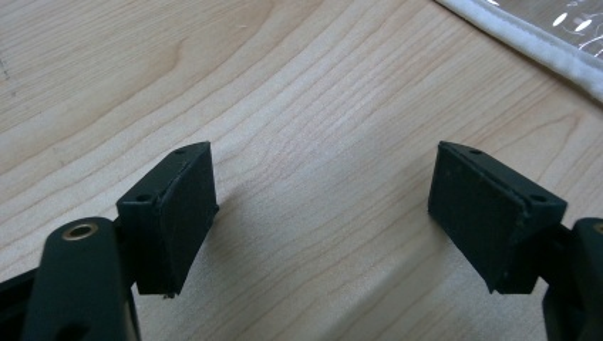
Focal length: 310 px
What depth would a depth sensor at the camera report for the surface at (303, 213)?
10.6 cm

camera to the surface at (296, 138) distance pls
11.9 cm

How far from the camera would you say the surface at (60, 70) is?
13.6 cm

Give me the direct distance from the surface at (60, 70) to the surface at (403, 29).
15.5 cm

